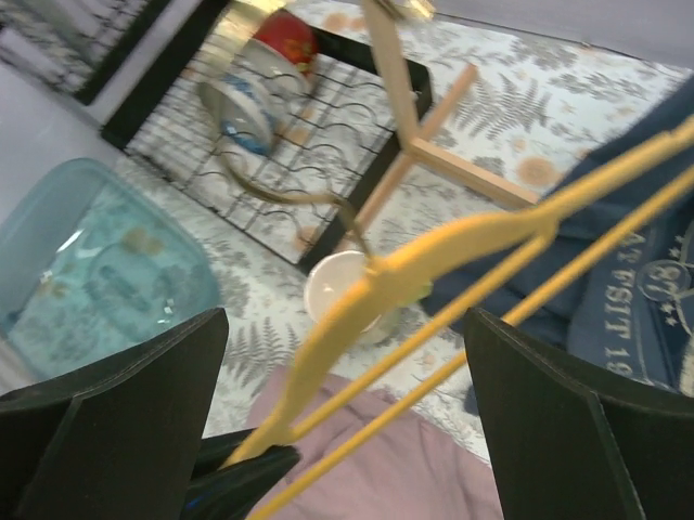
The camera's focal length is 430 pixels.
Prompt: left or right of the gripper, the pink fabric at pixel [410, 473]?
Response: right

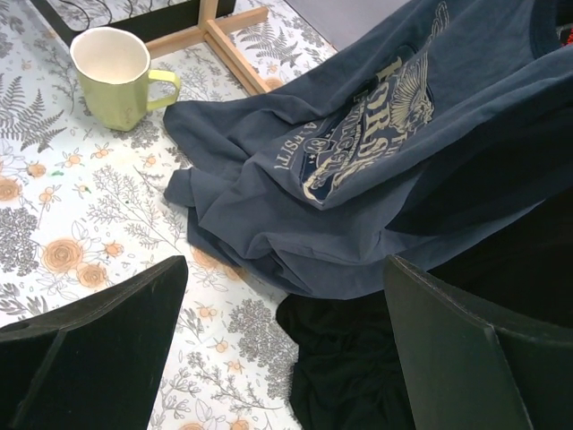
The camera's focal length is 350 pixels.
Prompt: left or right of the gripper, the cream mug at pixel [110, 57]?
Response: left

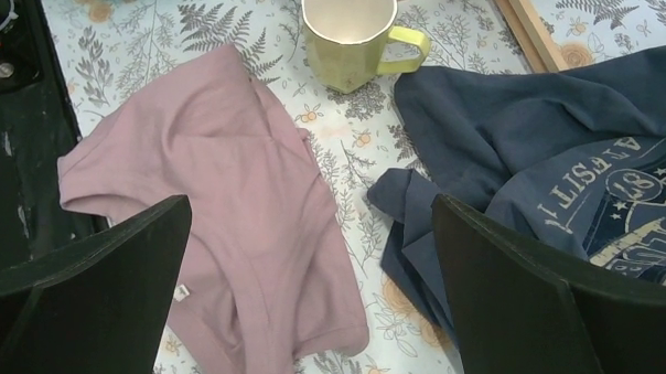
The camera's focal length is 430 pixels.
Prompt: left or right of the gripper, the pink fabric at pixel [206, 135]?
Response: left

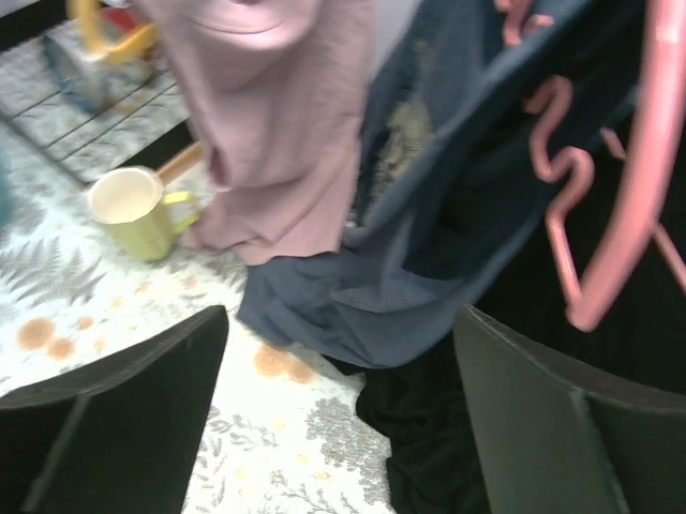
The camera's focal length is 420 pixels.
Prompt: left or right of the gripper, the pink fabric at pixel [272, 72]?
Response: left

